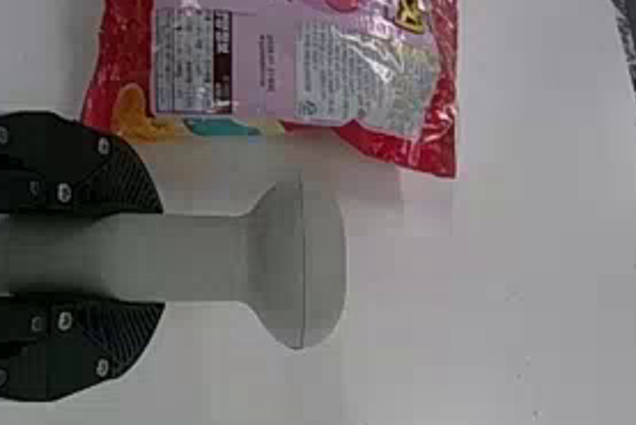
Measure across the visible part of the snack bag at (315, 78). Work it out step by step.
Physical span ≈ 22.0 cm
Edges: (95, 78), (453, 78)
Span in pixels = 453 - 95 = 358 px
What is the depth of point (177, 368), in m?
0.27
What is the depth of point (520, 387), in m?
0.36
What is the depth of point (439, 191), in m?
0.38
